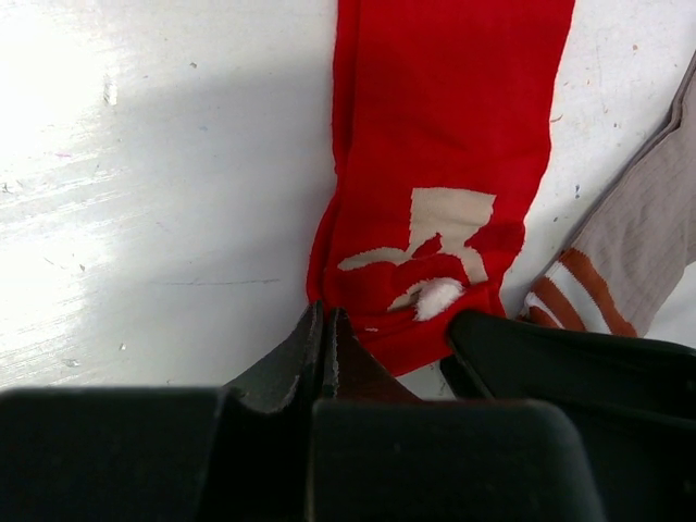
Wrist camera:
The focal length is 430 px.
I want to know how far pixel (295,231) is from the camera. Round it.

around 15 centimetres

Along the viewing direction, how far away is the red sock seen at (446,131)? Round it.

around 14 centimetres

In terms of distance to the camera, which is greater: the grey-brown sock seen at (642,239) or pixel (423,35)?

the grey-brown sock seen at (642,239)

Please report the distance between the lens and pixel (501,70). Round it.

around 15 centimetres

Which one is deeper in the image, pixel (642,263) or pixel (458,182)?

pixel (642,263)

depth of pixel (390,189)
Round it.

around 14 centimetres

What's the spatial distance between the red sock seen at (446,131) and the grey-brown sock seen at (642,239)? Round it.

around 14 centimetres

